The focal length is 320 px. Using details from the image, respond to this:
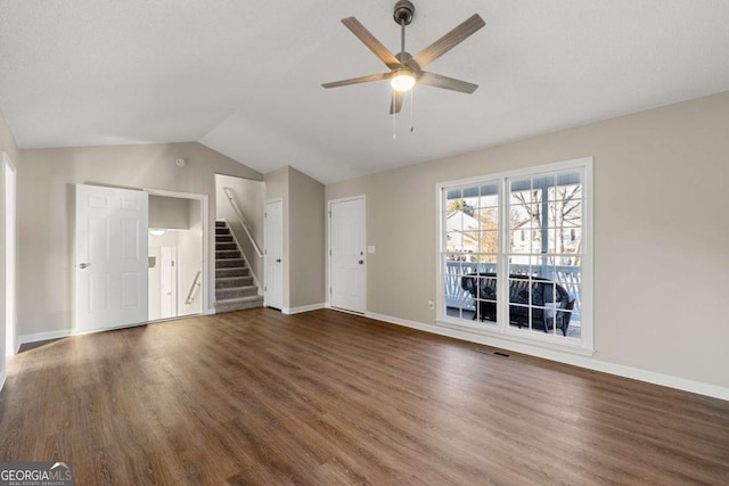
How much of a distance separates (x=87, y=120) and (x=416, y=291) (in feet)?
15.0

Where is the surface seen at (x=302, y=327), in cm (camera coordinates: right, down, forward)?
(-95, 130, 488)

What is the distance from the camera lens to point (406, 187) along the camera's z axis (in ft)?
16.2

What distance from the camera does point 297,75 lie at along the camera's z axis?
3244mm

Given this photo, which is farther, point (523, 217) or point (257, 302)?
point (257, 302)

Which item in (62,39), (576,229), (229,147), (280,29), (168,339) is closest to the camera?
(62,39)

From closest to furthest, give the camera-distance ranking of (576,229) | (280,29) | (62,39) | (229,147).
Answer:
(62,39), (280,29), (576,229), (229,147)

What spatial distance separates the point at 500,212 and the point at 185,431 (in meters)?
3.82

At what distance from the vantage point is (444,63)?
2.71 m

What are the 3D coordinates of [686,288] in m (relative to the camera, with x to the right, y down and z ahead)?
(2.83, 0.40, 2.78)

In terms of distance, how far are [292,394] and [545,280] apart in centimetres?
302

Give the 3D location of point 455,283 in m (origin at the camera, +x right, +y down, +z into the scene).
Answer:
(1.28, 0.58, 4.48)

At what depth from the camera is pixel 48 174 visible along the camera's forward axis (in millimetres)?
4211

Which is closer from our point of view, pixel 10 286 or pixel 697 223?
pixel 697 223

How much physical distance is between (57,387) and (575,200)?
5.35 m

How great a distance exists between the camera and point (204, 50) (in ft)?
8.35

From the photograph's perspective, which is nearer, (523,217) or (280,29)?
(280,29)

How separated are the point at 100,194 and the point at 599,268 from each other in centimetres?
636

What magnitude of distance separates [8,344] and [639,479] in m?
5.79

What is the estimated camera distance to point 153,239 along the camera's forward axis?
7273mm

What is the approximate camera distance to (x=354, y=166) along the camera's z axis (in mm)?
5297

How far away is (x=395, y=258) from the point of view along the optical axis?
201 inches

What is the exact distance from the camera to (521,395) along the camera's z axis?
106 inches
